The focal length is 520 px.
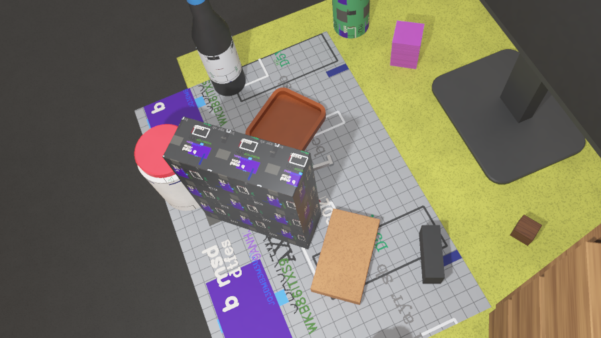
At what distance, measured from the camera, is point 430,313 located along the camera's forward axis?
0.734 metres

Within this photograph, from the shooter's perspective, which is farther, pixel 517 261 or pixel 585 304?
pixel 517 261

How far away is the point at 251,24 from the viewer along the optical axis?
193.2 centimetres

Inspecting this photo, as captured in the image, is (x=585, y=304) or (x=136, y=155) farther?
(x=136, y=155)

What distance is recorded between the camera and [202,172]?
633 millimetres

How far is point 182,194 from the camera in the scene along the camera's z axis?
0.772 m

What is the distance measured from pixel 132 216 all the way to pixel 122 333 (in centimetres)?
36.0

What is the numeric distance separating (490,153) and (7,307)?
1464 millimetres

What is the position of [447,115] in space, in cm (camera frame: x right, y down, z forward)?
(24.4, -9.0, 86.1)

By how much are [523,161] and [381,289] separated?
30.0 cm

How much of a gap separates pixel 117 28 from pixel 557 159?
1.702 m

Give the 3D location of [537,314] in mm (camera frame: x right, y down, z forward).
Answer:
(233, 143, 509)

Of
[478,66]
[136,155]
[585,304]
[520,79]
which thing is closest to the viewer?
[585,304]

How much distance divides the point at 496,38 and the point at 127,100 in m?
1.332

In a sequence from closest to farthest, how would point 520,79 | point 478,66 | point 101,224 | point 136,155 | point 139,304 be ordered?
point 136,155 → point 520,79 → point 478,66 → point 139,304 → point 101,224

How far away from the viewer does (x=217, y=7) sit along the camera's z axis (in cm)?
198.4

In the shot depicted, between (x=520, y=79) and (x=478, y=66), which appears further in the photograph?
(x=478, y=66)

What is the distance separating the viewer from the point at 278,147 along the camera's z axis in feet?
2.055

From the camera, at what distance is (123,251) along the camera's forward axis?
159.9 centimetres

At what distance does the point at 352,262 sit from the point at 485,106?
346 mm

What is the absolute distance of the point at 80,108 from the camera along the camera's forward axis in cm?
184.6

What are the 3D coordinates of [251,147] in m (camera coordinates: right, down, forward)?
(-0.060, -0.026, 0.630)

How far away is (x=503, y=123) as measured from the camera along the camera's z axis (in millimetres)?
838
